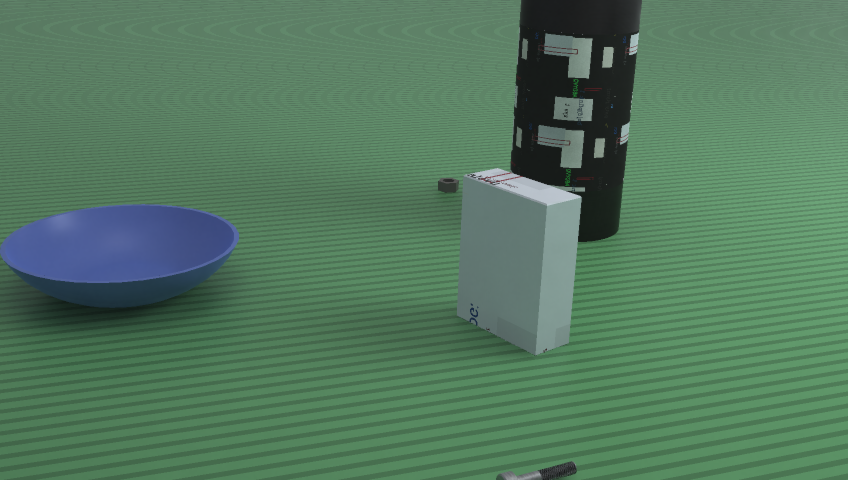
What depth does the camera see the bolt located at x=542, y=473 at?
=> 0.455 m
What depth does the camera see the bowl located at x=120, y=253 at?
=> 0.696 m
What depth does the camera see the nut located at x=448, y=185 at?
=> 0.873 m
